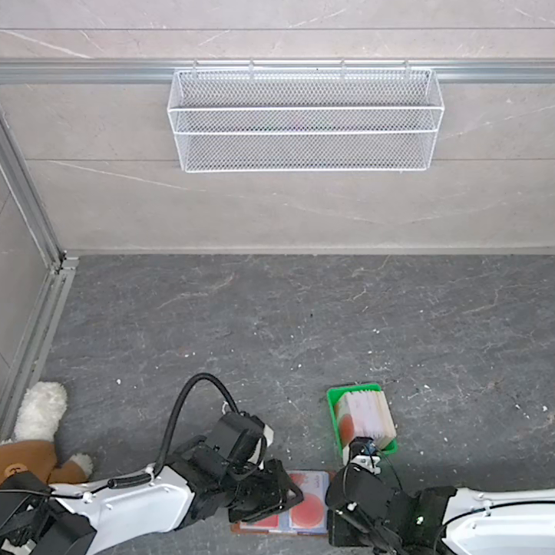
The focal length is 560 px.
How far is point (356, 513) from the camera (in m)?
0.667
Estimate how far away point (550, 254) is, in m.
1.254
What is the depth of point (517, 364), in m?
1.053
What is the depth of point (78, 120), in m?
1.019
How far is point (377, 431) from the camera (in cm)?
90.6
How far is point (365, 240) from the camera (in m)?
1.247
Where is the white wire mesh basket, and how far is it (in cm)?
(214, 130), 95.6 cm
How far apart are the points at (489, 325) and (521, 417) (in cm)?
20.3
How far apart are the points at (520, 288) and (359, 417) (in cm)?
49.7
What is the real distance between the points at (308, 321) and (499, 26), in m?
0.605
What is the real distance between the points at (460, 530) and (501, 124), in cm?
75.0
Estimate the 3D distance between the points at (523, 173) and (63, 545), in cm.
102.5
